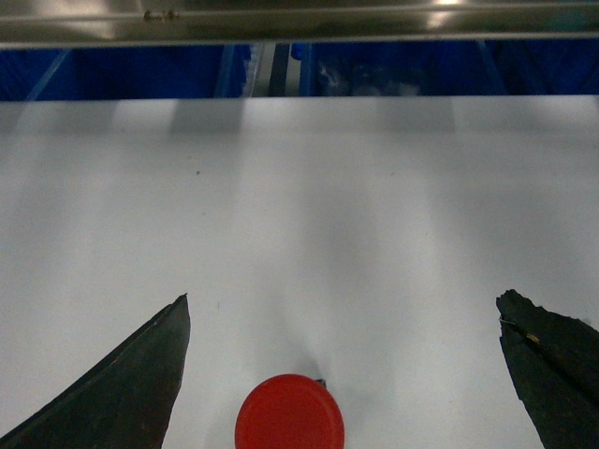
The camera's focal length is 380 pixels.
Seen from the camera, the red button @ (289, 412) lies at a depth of 12.5 cm.
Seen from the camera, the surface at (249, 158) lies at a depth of 27.0 cm.
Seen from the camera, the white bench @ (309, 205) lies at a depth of 25.1 cm.
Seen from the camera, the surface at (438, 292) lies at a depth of 22.1 cm.
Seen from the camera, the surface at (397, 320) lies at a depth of 21.5 cm.
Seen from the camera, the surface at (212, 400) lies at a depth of 20.0 cm.
